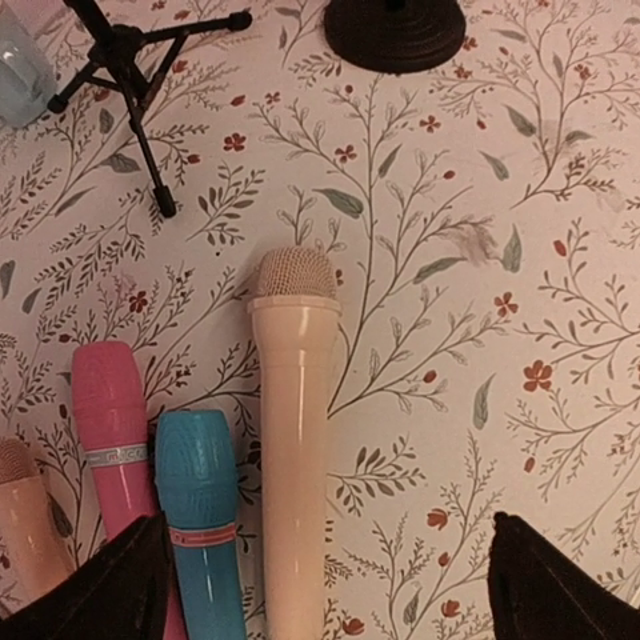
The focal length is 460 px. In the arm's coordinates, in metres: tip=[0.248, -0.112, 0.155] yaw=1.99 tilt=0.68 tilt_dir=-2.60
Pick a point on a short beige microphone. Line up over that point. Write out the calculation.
Short beige microphone: at (15, 499)
Where the gripper would land: (354, 471)
Error right in the image ≈ -0.202 m
Error up in the image ≈ -0.030 m
Image right, in the arm's axes = (cos(yaw), sin(yaw)) = (cos(1.99), sin(1.99)) = (-0.407, 0.913)
Image up, in the arm's axes = (-sin(yaw), cos(yaw)) = (-0.913, -0.407)
Move = error right * image right + error up * image up = -0.202 * (-0.407, 0.913) + (-0.030) * (-0.913, -0.407) = (0.110, -0.172) m
Goal = tip + move = (0.248, -0.112) + (0.110, -0.172) = (0.358, -0.284) m
Length of the move = sqrt(0.110^2 + (-0.172)^2) = 0.204 m
Lined up already (within 0.02 m)? 0.204 >= 0.02, so no
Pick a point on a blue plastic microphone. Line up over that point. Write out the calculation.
Blue plastic microphone: at (195, 460)
Where the gripper would land: (354, 471)
Error right in the image ≈ -0.078 m
Error up in the image ≈ 0.007 m
Image right, in the arm's axes = (cos(yaw), sin(yaw)) = (cos(1.99), sin(1.99)) = (-0.407, 0.913)
Image up, in the arm's axes = (-sin(yaw), cos(yaw)) = (-0.913, -0.407)
Move = error right * image right + error up * image up = -0.078 * (-0.407, 0.913) + 0.007 * (-0.913, -0.407) = (0.025, -0.074) m
Goal = tip + move = (0.248, -0.112) + (0.025, -0.074) = (0.273, -0.186) m
Length of the move = sqrt(0.025^2 + (-0.074)^2) = 0.078 m
Lined up already (within 0.02 m)? 0.078 >= 0.02, so no
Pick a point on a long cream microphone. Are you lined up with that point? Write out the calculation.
Long cream microphone: at (294, 310)
Where the gripper would land: (354, 471)
Error right in the image ≈ -0.027 m
Error up in the image ≈ 0.081 m
Image right, in the arm's axes = (cos(yaw), sin(yaw)) = (cos(1.99), sin(1.99)) = (-0.407, 0.913)
Image up, in the arm's axes = (-sin(yaw), cos(yaw)) = (-0.913, -0.407)
Move = error right * image right + error up * image up = -0.027 * (-0.407, 0.913) + 0.081 * (-0.913, -0.407) = (-0.063, -0.058) m
Goal = tip + move = (0.248, -0.112) + (-0.063, -0.058) = (0.185, -0.170) m
Length of the move = sqrt((-0.063)^2 + (-0.058)^2) = 0.086 m
Lined up (within 0.02 m)? 0.086 >= 0.02, so no
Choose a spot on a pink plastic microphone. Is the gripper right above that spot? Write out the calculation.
Pink plastic microphone: at (110, 407)
Where the gripper would land: (354, 471)
Error right in the image ≈ -0.130 m
Error up in the image ≈ 0.032 m
Image right, in the arm's axes = (cos(yaw), sin(yaw)) = (cos(1.99), sin(1.99)) = (-0.407, 0.913)
Image up, in the arm's axes = (-sin(yaw), cos(yaw)) = (-0.913, -0.407)
Move = error right * image right + error up * image up = -0.130 * (-0.407, 0.913) + 0.032 * (-0.913, -0.407) = (0.024, -0.132) m
Goal = tip + move = (0.248, -0.112) + (0.024, -0.132) = (0.272, -0.244) m
Length of the move = sqrt(0.024^2 + (-0.132)^2) = 0.134 m
Lined up (within 0.02 m)? 0.134 >= 0.02, so no
